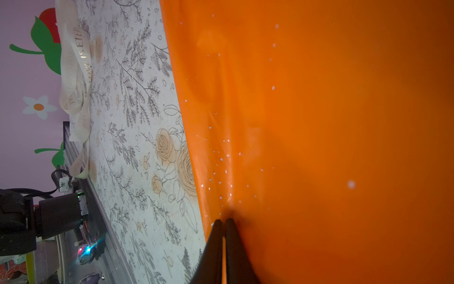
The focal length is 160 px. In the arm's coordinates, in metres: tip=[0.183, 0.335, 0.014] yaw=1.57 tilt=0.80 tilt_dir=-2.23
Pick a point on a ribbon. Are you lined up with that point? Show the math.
Ribbon: pixel (78, 73)
Where the gripper would land if lowered vertically: (227, 225)
Gap right in the picture ≈ -0.359 m
Gap up in the picture ≈ 0.166 m
Picture right, in the arm's axes = (cos(yaw), sin(yaw)) = (cos(1.57), sin(1.57)) = (0.001, 1.000)
Picture up, in the arm's axes = (-sin(yaw), cos(yaw)) = (-1.000, 0.001)
Move = gap right × picture right + gap up × picture up = -0.359 × (0.001, 1.000) + 0.166 × (-1.000, 0.001) = (-0.166, -0.359) m
Goal = tip + move = (0.183, 0.335) + (-0.166, -0.359) = (0.017, -0.024) m
Distance to move = √((-0.166)² + (-0.359)²) = 0.396 m
Lined up (within 0.02 m)? 0.396 ≥ 0.02, so no
